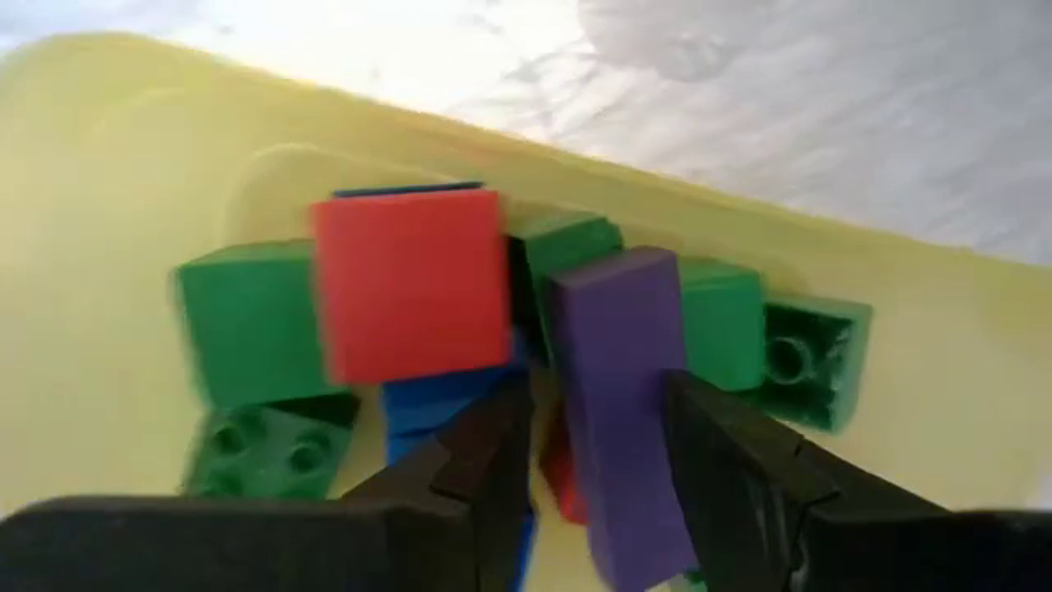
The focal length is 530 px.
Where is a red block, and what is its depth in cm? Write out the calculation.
Position in the image: (411, 260)
Edges: (319, 293), (504, 279)
Span in pixels = sqrt((504 - 319)**2 + (293 - 279)**2) = 186 px
Physical span ~ 3.2 cm
Distance from the camera = focal length * physical span / span in pixels = 530 * 3.2 / 186 = 9.1 cm
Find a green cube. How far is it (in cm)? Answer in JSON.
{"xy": [720, 285], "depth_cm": 12.6}
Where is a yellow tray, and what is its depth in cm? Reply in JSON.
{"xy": [173, 150], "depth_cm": 12.4}
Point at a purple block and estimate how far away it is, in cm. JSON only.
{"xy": [615, 296], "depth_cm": 10.5}
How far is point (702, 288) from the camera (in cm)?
12.5
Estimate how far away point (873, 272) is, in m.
0.17
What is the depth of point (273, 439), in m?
0.12
